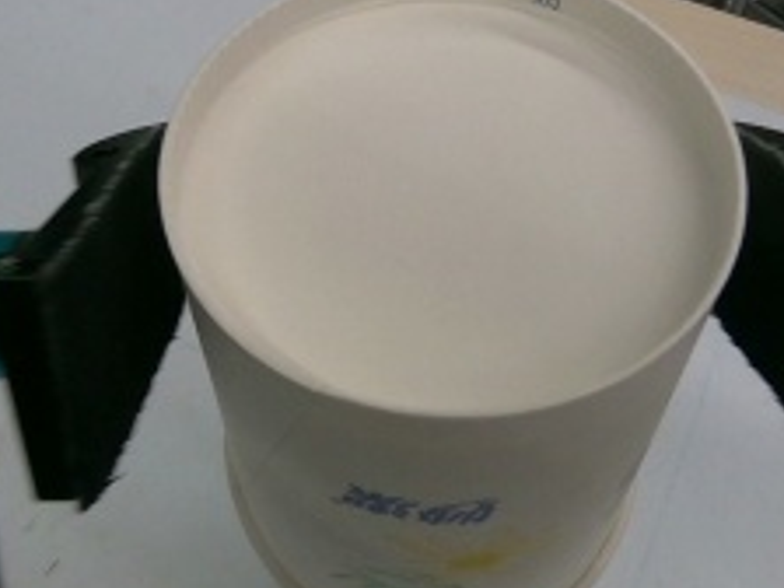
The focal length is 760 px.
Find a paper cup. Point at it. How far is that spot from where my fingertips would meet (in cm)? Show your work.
Where the fingertips would meet: at (441, 256), depth ≈ 11.2 cm
Paper cup: at (449, 169), depth ≈ 9.3 cm
Forward = object depth - fingertip depth = 9.3 - 11.2 = -1.9 cm
Right of the fingertips ≈ 0.0 cm
Down from the fingertips ≈ -1.2 cm
Total distance = sqrt(forward^2 + right^2 + down^2) = sqrt((-1.9)^2 + 0.0^2 + (-1.2)^2) = 2.2 cm
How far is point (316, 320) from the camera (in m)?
0.082
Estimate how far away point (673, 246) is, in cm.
8.6
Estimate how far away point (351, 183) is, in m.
0.092
